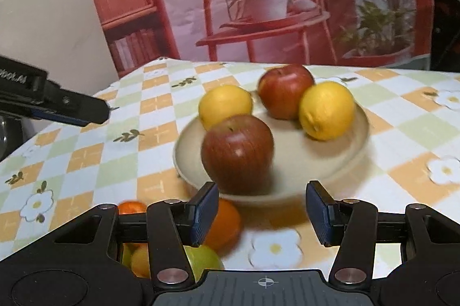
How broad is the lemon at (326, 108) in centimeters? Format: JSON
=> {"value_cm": 5.3}
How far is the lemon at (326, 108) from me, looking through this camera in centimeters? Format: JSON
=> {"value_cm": 27.1}
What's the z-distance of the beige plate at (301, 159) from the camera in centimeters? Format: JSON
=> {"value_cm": 28.3}
